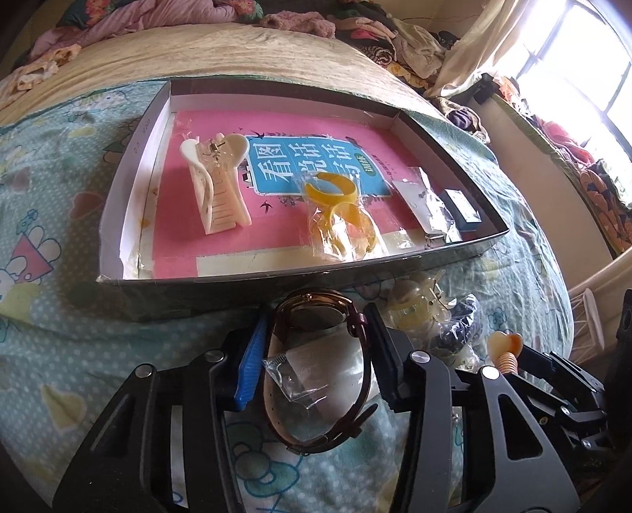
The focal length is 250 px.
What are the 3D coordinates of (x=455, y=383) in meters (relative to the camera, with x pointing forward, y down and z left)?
(0.065, 0.043, -0.047)

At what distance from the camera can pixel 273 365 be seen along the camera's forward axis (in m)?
0.097

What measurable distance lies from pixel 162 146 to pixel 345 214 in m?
0.158

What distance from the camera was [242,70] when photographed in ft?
1.000

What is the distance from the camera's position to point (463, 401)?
6.1 cm

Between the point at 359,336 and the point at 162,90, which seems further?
the point at 162,90

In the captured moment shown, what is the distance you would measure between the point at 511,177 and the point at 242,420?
73.23 inches

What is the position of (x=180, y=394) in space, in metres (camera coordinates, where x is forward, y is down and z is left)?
(0.061, 0.045, 0.044)

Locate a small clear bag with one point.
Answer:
[426, 208]

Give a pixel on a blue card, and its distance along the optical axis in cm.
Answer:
(461, 206), 19.3 cm

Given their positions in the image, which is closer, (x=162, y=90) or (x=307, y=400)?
(x=307, y=400)

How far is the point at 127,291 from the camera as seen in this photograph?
6.8cm

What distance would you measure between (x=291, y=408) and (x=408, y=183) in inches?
8.09

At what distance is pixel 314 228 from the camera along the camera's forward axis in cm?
13.5

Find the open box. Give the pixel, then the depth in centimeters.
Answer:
(221, 304), 9.9 centimeters

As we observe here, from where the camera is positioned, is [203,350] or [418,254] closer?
[203,350]

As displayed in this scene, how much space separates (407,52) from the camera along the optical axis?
43.25 inches

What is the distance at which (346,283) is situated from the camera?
0.405 ft

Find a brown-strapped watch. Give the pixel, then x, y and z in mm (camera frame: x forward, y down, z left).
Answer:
[316, 327], at (118, 35, 0)

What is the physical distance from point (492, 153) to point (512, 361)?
0.541 metres

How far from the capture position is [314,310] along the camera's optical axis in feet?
0.366
